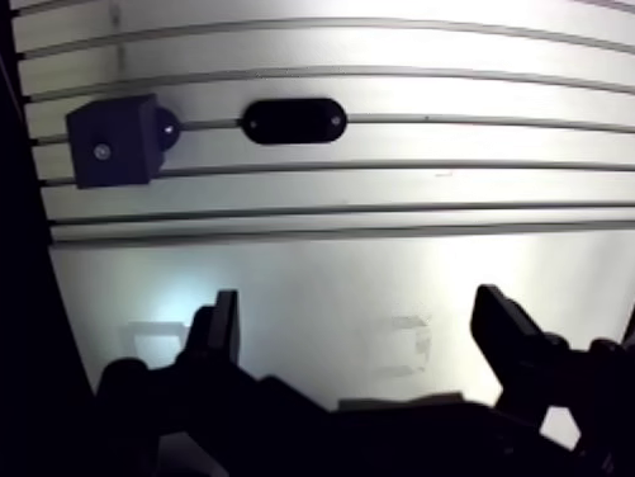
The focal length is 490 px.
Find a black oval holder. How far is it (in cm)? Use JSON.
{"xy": [295, 119], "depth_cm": 47.0}
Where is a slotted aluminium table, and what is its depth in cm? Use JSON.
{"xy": [474, 138], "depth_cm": 48.7}
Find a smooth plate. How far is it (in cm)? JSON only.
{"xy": [372, 279], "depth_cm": 55.2}
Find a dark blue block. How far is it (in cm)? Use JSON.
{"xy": [114, 138], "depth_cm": 42.5}
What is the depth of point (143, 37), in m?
0.45
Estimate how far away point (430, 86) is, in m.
0.46
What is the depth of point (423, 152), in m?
0.50
